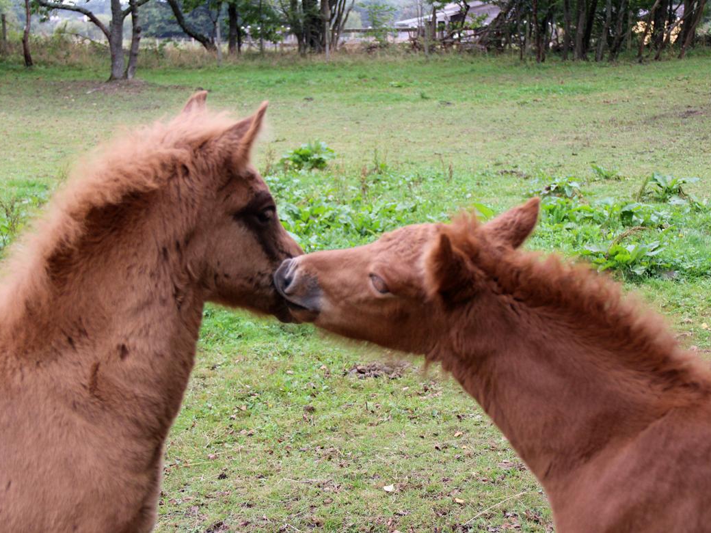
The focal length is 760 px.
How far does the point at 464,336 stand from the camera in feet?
10.4

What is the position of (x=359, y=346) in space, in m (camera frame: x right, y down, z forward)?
(0.02, 0.38, 3.59)

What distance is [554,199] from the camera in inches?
369

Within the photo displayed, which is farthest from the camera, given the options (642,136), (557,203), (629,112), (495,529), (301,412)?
(629,112)

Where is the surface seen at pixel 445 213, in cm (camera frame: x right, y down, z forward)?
(105, -62, 890)

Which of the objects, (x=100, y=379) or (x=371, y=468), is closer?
(x=100, y=379)

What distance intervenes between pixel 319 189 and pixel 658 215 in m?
4.35

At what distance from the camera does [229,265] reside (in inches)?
126

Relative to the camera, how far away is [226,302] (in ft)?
11.0

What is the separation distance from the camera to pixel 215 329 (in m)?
6.77

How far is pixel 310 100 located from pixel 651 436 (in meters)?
20.9

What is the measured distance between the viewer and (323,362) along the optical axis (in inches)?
247

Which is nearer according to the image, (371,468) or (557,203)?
(371,468)

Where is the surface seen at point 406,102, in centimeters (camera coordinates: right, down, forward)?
(150, -483, 2238)

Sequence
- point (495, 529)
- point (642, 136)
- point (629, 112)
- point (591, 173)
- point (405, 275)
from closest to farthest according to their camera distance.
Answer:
point (405, 275), point (495, 529), point (591, 173), point (642, 136), point (629, 112)

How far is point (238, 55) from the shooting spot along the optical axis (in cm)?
3303

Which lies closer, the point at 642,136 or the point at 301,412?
the point at 301,412

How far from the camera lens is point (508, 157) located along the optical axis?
46.5ft

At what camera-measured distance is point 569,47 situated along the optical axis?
31023 mm

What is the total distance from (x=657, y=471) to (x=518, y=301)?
82cm

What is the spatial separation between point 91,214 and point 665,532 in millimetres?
2459

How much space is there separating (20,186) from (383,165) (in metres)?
5.54

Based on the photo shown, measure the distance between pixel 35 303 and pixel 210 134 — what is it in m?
0.98
